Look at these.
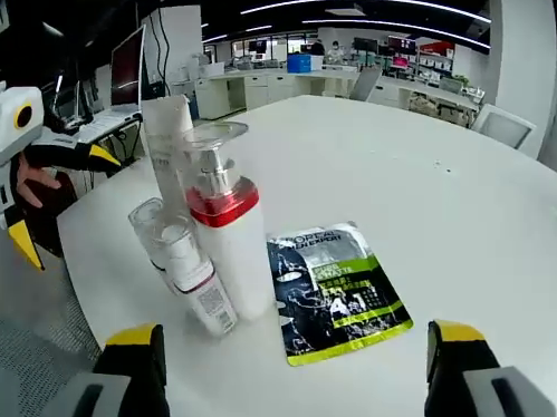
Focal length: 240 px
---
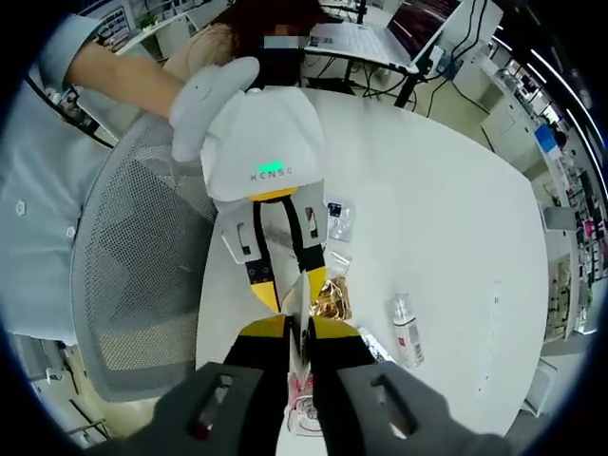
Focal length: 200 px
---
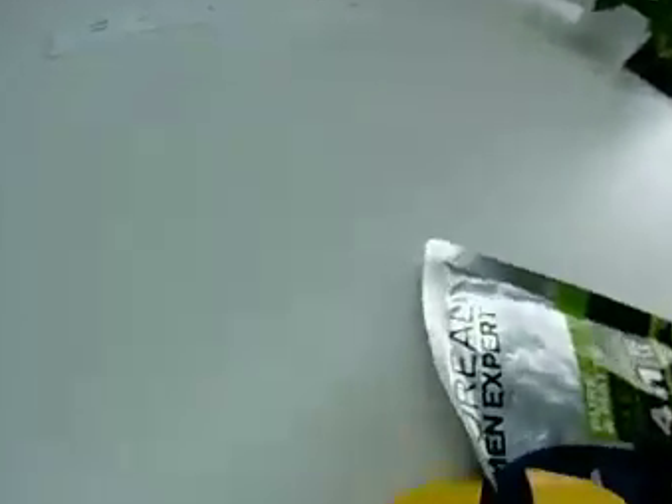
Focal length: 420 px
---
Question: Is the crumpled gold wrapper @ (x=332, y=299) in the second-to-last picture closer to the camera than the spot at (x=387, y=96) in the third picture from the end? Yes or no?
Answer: yes

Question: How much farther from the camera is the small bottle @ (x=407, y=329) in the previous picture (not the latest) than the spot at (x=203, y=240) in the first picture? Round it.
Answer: 0.1 metres

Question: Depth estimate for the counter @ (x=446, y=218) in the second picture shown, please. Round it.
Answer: approx. 0.3 metres

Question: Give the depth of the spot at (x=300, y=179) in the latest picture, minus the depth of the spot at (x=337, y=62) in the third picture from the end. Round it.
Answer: -4.4 metres

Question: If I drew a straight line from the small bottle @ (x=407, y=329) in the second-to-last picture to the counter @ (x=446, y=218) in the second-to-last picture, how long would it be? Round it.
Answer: approx. 0.2 metres

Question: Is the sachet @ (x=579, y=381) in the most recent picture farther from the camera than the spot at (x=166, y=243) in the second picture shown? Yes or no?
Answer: no

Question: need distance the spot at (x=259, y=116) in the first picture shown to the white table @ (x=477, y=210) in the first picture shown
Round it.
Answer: approx. 0.7 metres

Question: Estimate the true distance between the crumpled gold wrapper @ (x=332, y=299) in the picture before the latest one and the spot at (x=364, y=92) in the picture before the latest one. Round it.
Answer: approx. 1.9 metres

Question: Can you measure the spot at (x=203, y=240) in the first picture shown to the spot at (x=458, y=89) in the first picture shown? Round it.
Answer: approx. 4.2 metres

